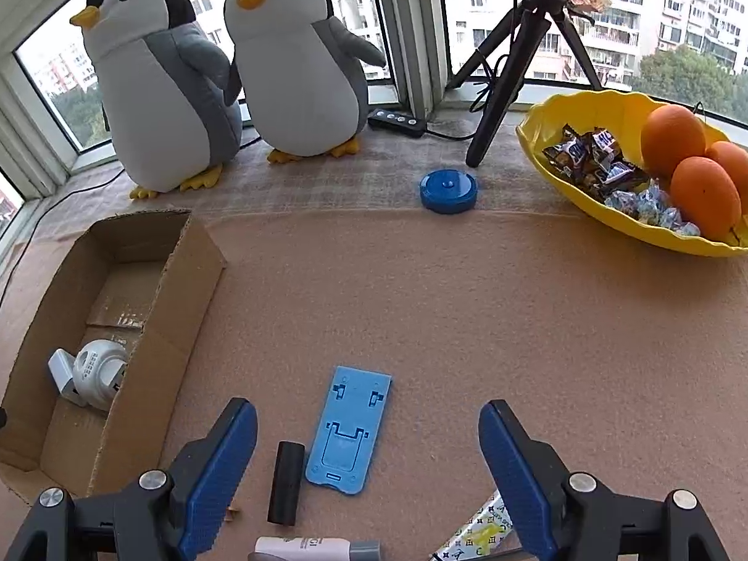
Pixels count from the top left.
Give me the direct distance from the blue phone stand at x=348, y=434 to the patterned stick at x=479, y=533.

~9.7 centimetres

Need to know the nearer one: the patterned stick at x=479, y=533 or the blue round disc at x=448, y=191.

the patterned stick

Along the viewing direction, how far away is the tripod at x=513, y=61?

~25.6 centimetres

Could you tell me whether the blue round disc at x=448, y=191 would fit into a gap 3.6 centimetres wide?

no

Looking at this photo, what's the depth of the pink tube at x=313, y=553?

~17.3 centimetres

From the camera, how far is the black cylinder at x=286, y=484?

~20.1 centimetres

